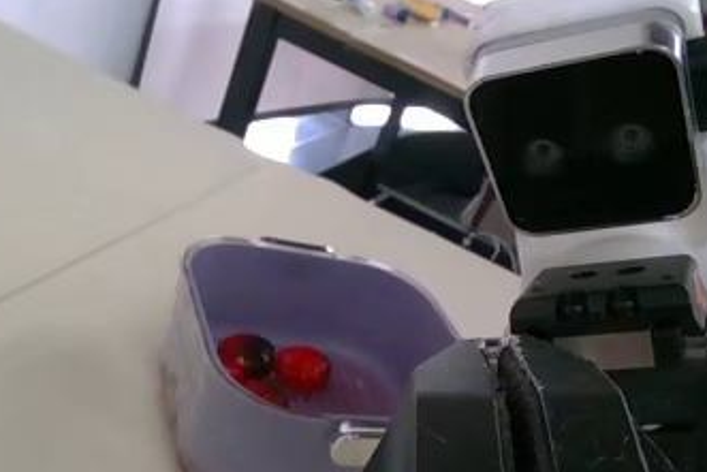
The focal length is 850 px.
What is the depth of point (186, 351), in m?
0.379
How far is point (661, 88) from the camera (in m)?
0.150
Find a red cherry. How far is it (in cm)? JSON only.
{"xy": [302, 368], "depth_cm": 45.6}
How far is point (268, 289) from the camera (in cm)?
47.8
